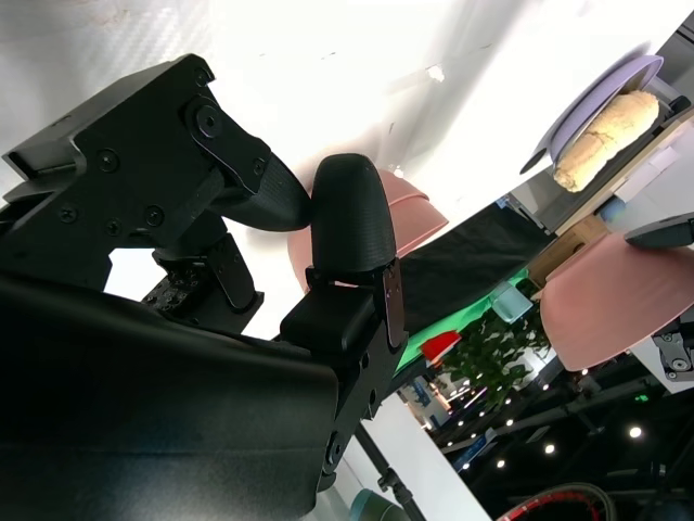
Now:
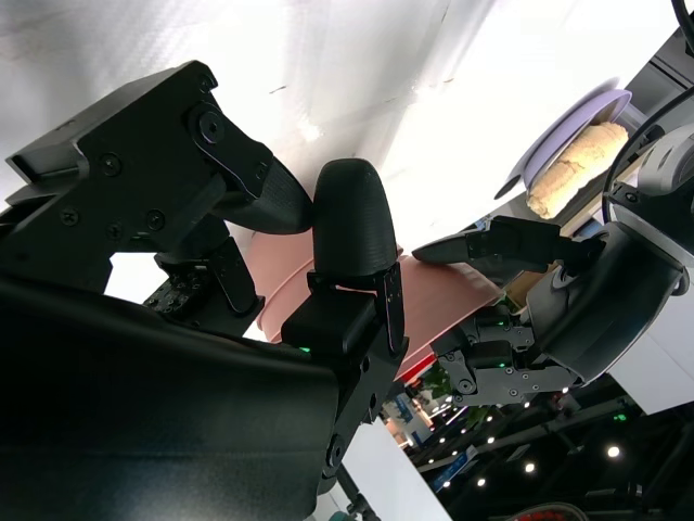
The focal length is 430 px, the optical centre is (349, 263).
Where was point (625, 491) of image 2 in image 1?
[647, 471]
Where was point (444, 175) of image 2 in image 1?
[473, 148]
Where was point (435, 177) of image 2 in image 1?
[465, 150]
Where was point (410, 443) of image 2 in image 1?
[428, 426]
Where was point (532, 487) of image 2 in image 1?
[552, 468]
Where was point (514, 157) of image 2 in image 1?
[541, 130]
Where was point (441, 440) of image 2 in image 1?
[460, 423]
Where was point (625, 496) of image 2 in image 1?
[647, 476]
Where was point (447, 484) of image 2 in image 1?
[466, 466]
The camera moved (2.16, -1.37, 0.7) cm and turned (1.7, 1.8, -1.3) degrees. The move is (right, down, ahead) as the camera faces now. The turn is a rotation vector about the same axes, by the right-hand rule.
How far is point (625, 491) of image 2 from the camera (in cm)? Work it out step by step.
Match in image 1: (647, 471)
Lens distortion: small
With the camera's turn undone = (647, 471) rotated by (-1.7, -1.8, 1.3) degrees = (627, 489)
Parallax in x = 627 - 625 = 2 px, too small to triangulate
Estimated depth ≈ 320.0 cm
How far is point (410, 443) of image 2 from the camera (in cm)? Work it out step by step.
Match in image 1: (428, 426)
Lens distortion: small
With the camera's turn undone = (428, 426) rotated by (-1.7, -1.8, 1.3) degrees = (411, 441)
Parallax in y = 441 - 443 = -2 px, too small to triangulate
Estimated depth ≈ 466.7 cm
